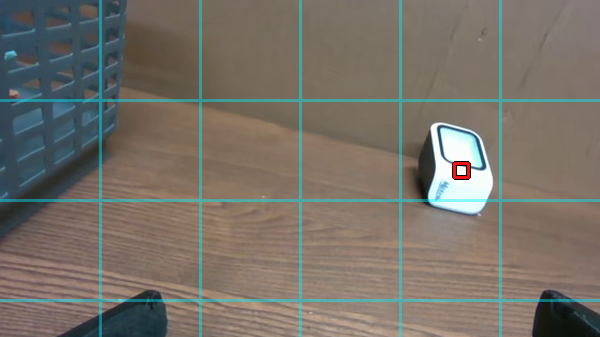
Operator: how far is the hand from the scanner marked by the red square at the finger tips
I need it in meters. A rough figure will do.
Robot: 0.43 m.
